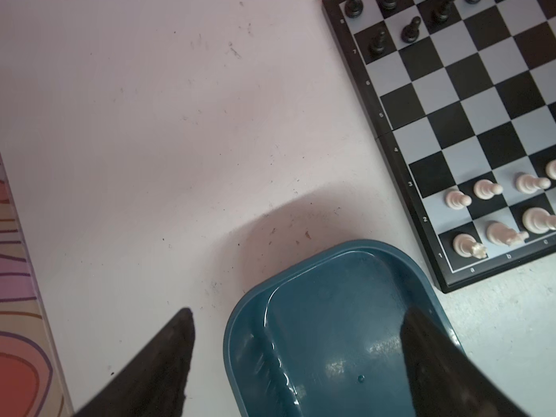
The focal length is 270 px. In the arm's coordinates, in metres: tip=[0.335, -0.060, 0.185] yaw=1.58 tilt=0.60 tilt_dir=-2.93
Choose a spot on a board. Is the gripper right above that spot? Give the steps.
Board: at (545, 70)
Spot straight below the gripper: (311, 264)
Error right in the picture ≈ 0.206 m
Error up in the picture ≈ 0.150 m
Picture right, in the arm's axes = (cos(yaw), sin(yaw)) = (cos(1.58), sin(1.58)) = (-0.009, 1.000)
Picture up, in the arm's axes = (-sin(yaw), cos(yaw)) = (-1.000, -0.009)
Move = error right * picture right + error up * picture up = 0.206 * (-0.009, 1.000) + 0.150 * (-1.000, -0.009) = (-0.152, 0.205) m
Goal = tip + move = (0.335, -0.060) + (-0.152, 0.205) = (0.183, 0.145) m
Length of the move = sqrt((-0.152)^2 + 0.205^2) = 0.255 m
Lined up (within 0.02 m)? 0.255 >= 0.02, so no
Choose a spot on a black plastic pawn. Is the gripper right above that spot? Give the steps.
Black plastic pawn: at (441, 13)
Spot straight below the gripper: (311, 264)
Error right in the picture ≈ 0.120 m
Error up in the picture ≈ 0.203 m
Picture right, in the arm's axes = (cos(yaw), sin(yaw)) = (cos(1.58), sin(1.58)) = (-0.009, 1.000)
Picture up, in the arm's axes = (-sin(yaw), cos(yaw)) = (-1.000, -0.009)
Move = error right * picture right + error up * picture up = 0.120 * (-0.009, 1.000) + 0.203 * (-1.000, -0.009) = (-0.204, 0.118) m
Goal = tip + move = (0.335, -0.060) + (-0.204, 0.118) = (0.131, 0.058) m
Length of the move = sqrt((-0.204)^2 + 0.118^2) = 0.236 m
Lined up (within 0.02 m)? 0.236 >= 0.02, so no
